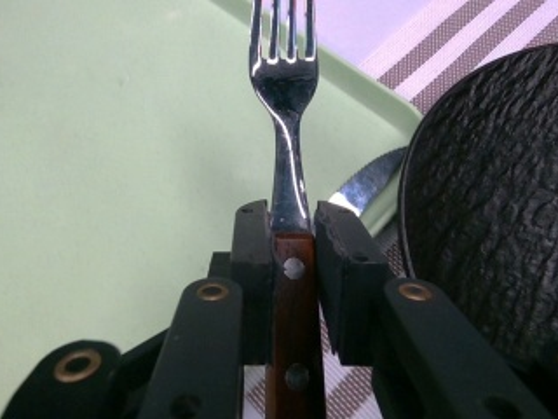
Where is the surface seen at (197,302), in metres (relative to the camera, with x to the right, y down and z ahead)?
(-0.014, 0.016, 0.066)

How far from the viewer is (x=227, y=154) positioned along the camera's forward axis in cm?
19.5

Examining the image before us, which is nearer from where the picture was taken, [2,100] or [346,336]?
[346,336]

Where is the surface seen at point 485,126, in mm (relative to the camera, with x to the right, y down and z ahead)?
(97, -39, 182)

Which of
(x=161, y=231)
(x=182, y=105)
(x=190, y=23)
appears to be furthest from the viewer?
(x=190, y=23)

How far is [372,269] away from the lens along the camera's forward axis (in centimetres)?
7.5

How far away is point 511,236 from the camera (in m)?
0.17

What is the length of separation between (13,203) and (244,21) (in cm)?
16.8

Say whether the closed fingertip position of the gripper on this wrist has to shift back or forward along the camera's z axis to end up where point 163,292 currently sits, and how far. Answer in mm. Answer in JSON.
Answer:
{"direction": "forward", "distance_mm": 55}

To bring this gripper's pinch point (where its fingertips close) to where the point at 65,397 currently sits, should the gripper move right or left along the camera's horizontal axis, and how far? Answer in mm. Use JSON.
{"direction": "left", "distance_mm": 32}

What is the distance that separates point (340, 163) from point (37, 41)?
0.21 metres

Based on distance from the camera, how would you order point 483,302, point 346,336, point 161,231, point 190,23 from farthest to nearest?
point 190,23, point 161,231, point 483,302, point 346,336

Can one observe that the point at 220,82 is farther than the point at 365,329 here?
Yes

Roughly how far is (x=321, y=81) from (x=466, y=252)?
0.380 feet

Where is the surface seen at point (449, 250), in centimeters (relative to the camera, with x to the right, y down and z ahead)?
(6.9, 1.7, 15.7)

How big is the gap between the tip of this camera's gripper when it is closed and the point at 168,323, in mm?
84

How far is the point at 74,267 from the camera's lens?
0.571 feet

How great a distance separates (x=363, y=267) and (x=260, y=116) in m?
0.15

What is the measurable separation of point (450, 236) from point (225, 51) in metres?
0.16

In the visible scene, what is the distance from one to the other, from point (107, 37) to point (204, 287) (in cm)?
22.6

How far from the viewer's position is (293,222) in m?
0.10

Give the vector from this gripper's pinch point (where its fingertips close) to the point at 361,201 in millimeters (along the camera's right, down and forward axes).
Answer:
(35, -10, 65)

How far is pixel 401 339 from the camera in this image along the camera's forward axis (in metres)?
0.06

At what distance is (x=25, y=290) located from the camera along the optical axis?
17.0 cm

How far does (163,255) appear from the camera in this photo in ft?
0.57

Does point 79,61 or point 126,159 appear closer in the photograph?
point 126,159

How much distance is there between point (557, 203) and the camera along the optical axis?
0.17 m
